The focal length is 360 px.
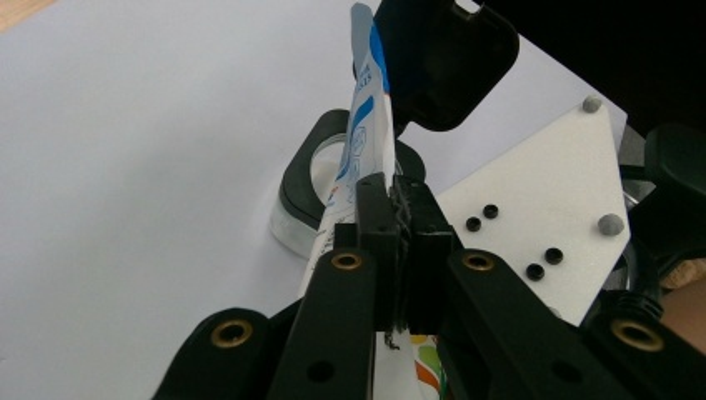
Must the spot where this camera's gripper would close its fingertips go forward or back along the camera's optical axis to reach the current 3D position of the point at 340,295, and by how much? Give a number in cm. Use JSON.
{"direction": "back", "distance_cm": 4.6}

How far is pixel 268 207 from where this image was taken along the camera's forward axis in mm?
269

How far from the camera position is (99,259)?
8.81 inches

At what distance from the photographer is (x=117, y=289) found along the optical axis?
0.221m

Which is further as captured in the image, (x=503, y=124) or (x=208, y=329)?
(x=503, y=124)

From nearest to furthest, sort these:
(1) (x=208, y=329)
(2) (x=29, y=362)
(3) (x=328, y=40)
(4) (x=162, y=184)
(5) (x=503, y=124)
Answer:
(1) (x=208, y=329) → (2) (x=29, y=362) → (4) (x=162, y=184) → (3) (x=328, y=40) → (5) (x=503, y=124)

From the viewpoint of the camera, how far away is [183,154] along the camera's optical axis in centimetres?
26.4

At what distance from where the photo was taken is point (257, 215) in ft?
0.865

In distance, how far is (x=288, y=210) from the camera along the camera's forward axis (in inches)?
7.66

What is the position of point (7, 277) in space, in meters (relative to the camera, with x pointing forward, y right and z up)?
(0.207, -0.199, -0.044)

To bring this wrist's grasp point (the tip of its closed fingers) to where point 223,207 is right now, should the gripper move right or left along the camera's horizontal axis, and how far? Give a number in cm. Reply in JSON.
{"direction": "left", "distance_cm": 10.2}

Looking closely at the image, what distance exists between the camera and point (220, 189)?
0.862 feet

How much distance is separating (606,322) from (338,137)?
0.171 m

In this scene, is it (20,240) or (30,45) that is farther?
(30,45)

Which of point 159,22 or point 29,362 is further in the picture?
point 159,22

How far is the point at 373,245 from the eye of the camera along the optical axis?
8.3cm

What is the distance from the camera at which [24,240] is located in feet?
0.708

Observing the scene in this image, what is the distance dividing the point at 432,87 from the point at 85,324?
0.794 ft

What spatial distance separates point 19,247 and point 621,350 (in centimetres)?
28.8

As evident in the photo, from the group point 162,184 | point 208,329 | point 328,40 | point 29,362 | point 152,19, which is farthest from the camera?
point 328,40

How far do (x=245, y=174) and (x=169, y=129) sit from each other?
65mm

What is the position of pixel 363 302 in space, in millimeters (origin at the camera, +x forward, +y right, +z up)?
(64, 2, -18)

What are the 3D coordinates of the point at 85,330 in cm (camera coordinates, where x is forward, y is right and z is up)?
(20.9, -15.6, -7.6)

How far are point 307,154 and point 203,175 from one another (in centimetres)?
10.3

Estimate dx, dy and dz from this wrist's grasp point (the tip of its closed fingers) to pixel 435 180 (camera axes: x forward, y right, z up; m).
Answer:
(0.210, 0.063, 0.019)

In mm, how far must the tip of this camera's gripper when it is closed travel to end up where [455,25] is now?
117

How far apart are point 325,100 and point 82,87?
0.182 m
